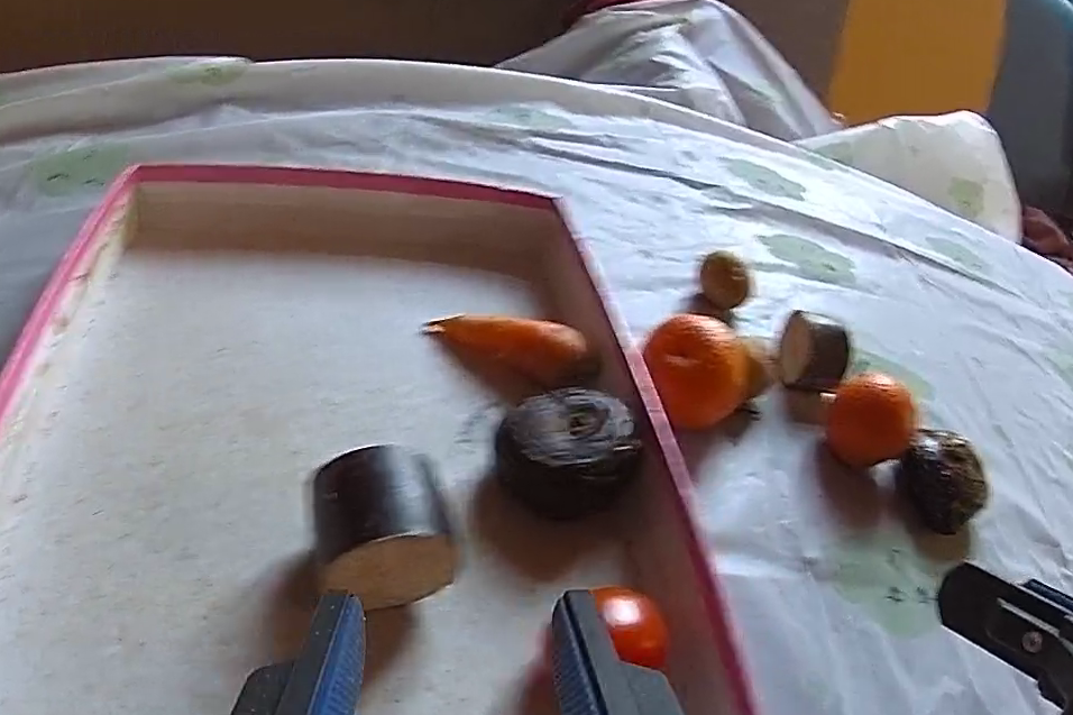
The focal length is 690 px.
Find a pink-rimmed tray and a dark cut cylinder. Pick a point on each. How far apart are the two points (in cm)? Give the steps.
Pink-rimmed tray: pixel (191, 428), depth: about 20.2 cm
Dark cut cylinder: pixel (381, 522), depth: about 15.1 cm
Gap in the image plane: about 6.8 cm
Depth gap = 20.2 - 15.1 = 5.1 cm
Straight-line distance = sqrt(gap in the image plane^2 + depth gap^2) = sqrt(6.8^2 + 5.1^2) = 8.5 cm
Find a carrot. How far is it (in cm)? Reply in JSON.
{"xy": [512, 345], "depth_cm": 23.6}
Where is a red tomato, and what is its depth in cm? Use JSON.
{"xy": [634, 624], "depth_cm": 15.5}
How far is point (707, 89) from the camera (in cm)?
58.7
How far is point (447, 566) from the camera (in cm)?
16.2
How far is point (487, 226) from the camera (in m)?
0.287
